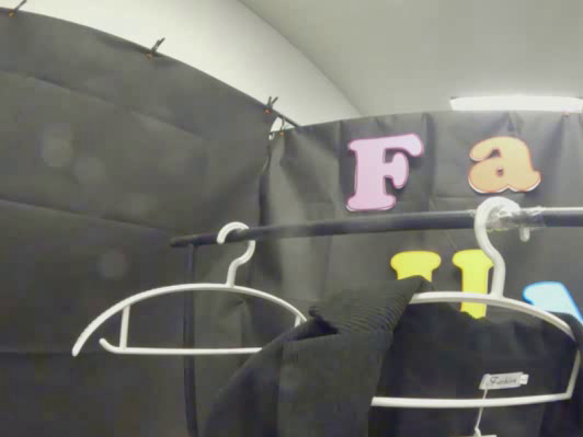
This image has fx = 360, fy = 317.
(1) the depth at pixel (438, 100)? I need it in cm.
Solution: Around 324.1 cm.
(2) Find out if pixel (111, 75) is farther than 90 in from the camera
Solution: No.
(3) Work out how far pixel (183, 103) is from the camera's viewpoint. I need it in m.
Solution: Estimated at 1.280 m.
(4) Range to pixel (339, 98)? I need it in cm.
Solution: That's 340.7 cm.
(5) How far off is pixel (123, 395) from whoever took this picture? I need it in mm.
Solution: Looks like 799 mm.
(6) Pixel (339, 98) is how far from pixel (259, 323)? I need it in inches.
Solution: Roughly 115.5 in.
